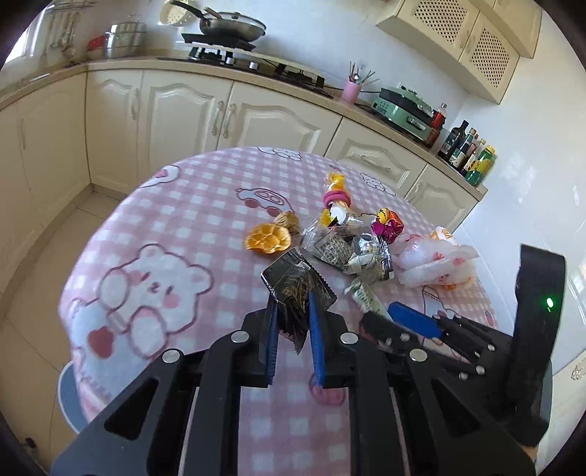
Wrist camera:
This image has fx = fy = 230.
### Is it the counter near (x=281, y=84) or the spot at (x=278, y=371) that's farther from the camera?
The counter near (x=281, y=84) lies farther out.

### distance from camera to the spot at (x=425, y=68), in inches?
The spot at (x=425, y=68) sits about 34.6 in away.

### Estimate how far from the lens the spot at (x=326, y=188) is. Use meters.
I'd say 0.323 m.

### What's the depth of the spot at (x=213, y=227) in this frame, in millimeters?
The camera is 196 mm from the spot at (x=213, y=227).

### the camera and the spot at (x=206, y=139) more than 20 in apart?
yes

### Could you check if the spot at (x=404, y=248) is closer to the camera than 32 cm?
yes

